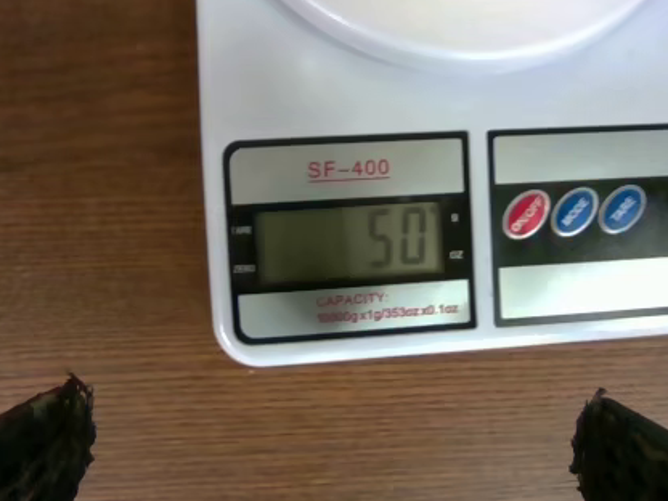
- Would the tool's pointing direction hit within 2 cm of the grey display at column 358, row 243? Reply YES or NO.
- YES
- how much do we translate the arm in the plane perpendicular to the gripper's axis to target the scale at column 464, row 109
[centimetres] Answer in a sentence.
- Lining up the fingers on the scale at column 464, row 109 means moving them 3.5 cm right and 4.0 cm up.
- Along the approach vector, what's the offset from the TCP to the scale at column 464, row 109? [centimetres] Answer in a sentence.
- The approach depth from the fingertips to the scale at column 464, row 109 is about 7.7 cm.
